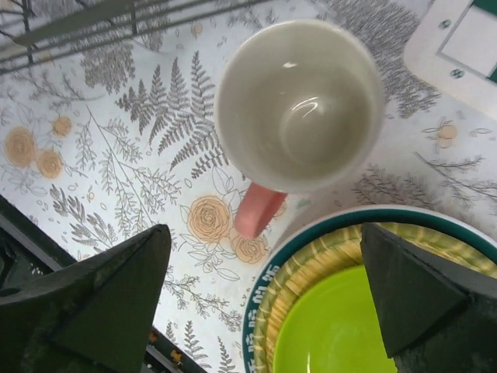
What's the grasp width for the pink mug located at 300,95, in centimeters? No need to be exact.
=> It's about 8 centimeters across.
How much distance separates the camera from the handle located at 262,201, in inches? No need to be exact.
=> The camera is 7 inches from the handle located at 262,201.
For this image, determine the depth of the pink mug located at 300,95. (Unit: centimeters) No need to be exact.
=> Its depth is about 23 centimeters.
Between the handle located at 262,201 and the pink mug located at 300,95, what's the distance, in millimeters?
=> Around 89 millimeters.
